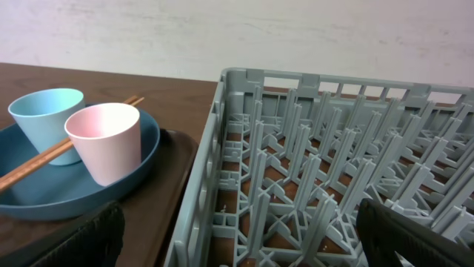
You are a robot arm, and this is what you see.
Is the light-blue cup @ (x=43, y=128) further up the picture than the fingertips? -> yep
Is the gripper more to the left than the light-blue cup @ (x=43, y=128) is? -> nope
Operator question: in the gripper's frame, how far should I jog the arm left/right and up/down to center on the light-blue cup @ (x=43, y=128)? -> left 0.220m and down 0.038m
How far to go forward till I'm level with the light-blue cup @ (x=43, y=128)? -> about 0.176m
